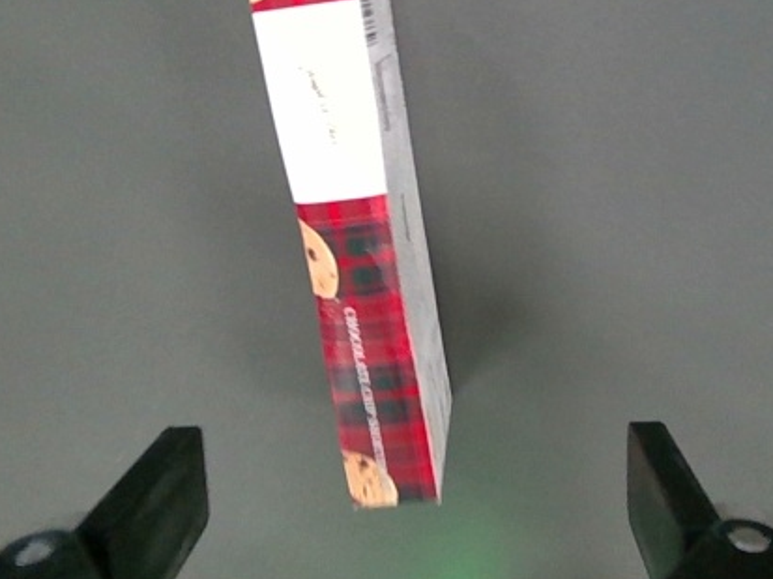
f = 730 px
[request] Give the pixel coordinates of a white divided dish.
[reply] white divided dish not found
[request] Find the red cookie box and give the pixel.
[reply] [350, 231]
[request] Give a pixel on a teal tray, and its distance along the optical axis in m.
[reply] no teal tray visible
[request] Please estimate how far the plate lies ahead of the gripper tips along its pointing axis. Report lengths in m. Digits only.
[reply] not in the image
